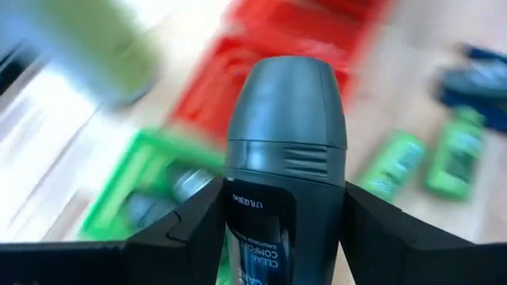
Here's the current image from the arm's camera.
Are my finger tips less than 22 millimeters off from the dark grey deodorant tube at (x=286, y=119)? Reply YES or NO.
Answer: NO
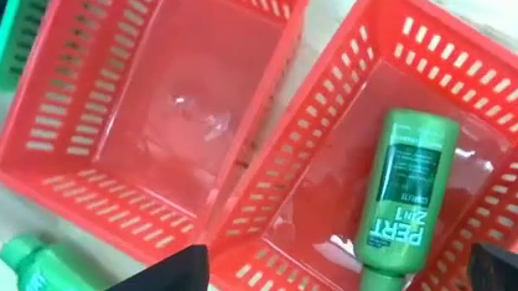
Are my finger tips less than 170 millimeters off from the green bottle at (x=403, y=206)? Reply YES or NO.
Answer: YES
